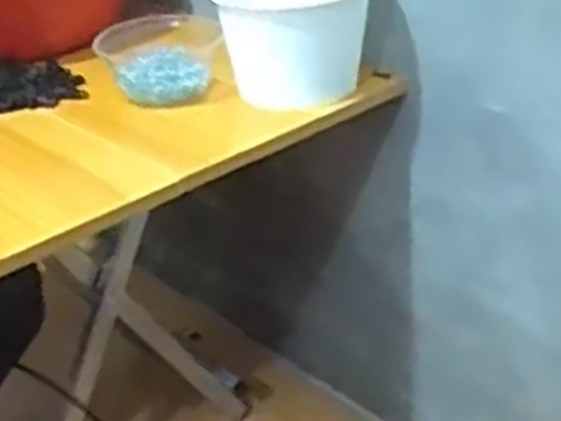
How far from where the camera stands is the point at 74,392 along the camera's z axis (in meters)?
1.081

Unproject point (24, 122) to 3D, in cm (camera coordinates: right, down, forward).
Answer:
(-27.1, -9.3, 102.6)

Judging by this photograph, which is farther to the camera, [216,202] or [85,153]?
[216,202]

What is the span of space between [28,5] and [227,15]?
25.1cm

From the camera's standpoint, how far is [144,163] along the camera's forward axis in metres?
1.052

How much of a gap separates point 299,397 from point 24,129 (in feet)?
1.635

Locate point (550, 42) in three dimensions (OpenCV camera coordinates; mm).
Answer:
(229, -142, 851)

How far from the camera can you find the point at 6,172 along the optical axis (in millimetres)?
1006

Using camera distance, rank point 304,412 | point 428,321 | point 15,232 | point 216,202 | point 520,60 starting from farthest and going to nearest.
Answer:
1. point 216,202
2. point 304,412
3. point 428,321
4. point 15,232
5. point 520,60

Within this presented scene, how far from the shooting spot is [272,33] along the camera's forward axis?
0.949 metres

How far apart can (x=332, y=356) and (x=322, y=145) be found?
314 millimetres

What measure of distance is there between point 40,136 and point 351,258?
420mm

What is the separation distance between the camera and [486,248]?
39.99 inches

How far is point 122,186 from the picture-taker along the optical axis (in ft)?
3.461

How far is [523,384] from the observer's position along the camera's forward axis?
1.067 meters

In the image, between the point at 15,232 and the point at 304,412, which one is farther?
the point at 304,412

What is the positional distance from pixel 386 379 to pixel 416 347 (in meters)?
0.120

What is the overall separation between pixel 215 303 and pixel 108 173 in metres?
0.502

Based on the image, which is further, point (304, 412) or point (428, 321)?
point (304, 412)

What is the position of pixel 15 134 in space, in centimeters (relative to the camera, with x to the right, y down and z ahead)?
(-27.8, -8.0, 101.5)

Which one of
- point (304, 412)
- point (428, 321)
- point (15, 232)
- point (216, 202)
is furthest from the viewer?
point (216, 202)

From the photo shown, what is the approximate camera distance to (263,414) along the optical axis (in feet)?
4.204

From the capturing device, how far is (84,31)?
1.136m
